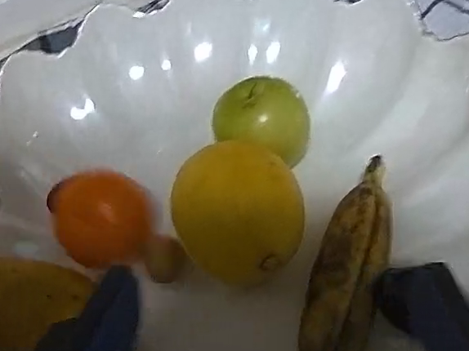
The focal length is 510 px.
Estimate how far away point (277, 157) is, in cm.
20.0
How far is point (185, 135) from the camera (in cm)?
29.0
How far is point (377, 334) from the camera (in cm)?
17.4
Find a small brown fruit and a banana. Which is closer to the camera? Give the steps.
Small brown fruit: at (164, 259), depth ≈ 22.1 cm
Banana: at (348, 279), depth ≈ 18.1 cm
Depths: 18.1 < 22.1
Closer to the camera: banana
